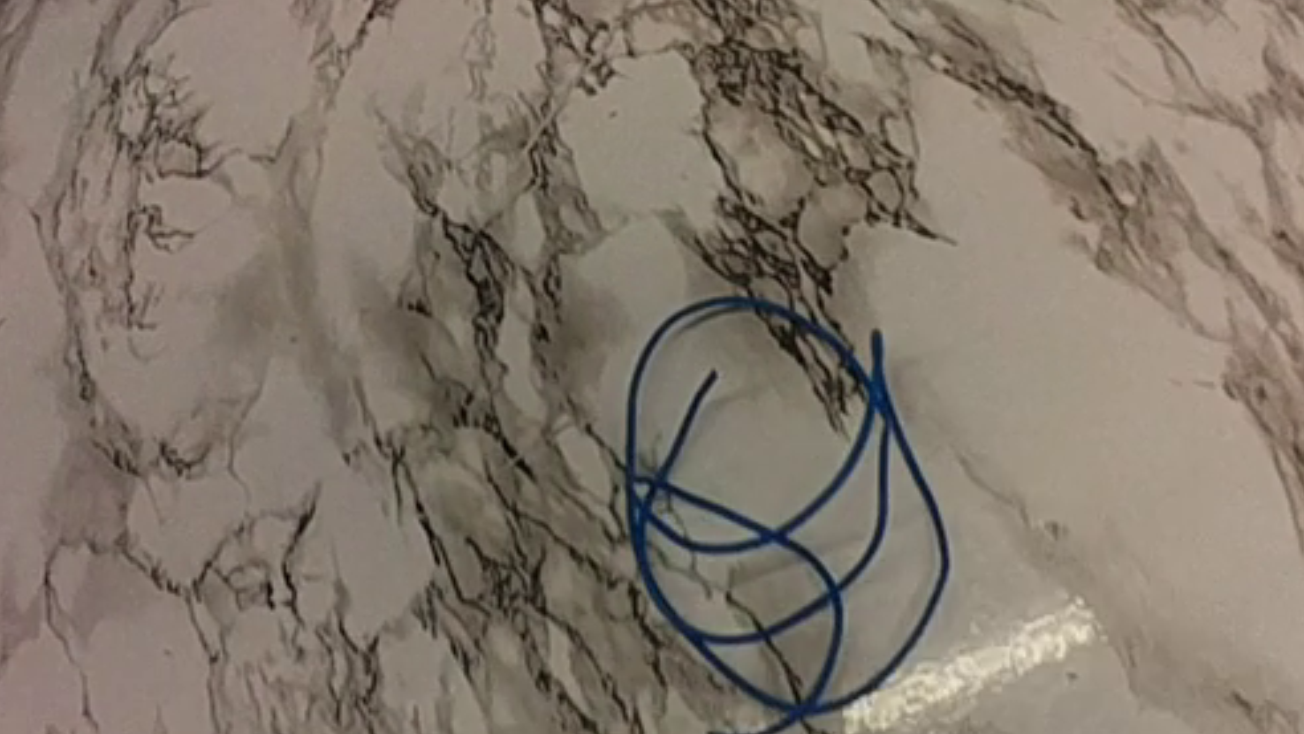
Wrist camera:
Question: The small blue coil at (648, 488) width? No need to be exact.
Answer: About 68 mm.

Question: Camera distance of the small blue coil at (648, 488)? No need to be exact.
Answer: About 208 mm from the camera.

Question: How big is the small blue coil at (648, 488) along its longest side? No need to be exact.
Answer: It comes to about 102 mm.

